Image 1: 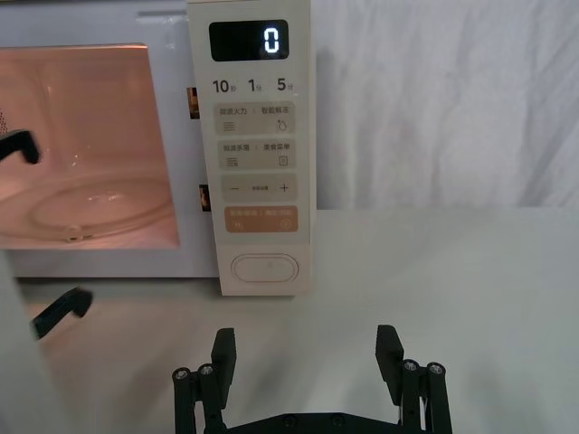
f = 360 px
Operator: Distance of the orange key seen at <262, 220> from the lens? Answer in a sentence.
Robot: The depth is 286 millimetres.
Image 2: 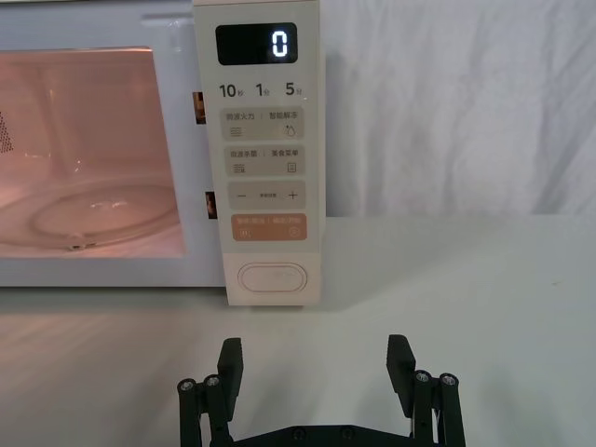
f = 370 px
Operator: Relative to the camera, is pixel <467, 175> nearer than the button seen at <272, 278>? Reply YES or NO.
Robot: NO
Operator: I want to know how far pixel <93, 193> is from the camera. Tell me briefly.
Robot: Looks like 491 millimetres.
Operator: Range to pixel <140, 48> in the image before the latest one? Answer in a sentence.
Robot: I'd say 258 millimetres.
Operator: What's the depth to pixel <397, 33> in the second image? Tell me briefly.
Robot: Somewhere near 514 millimetres.
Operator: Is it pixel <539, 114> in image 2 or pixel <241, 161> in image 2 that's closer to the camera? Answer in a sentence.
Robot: Pixel <241, 161> in image 2 is the nearer one.
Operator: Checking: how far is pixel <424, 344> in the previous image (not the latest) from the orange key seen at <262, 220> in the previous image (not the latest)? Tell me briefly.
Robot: approx 161 millimetres
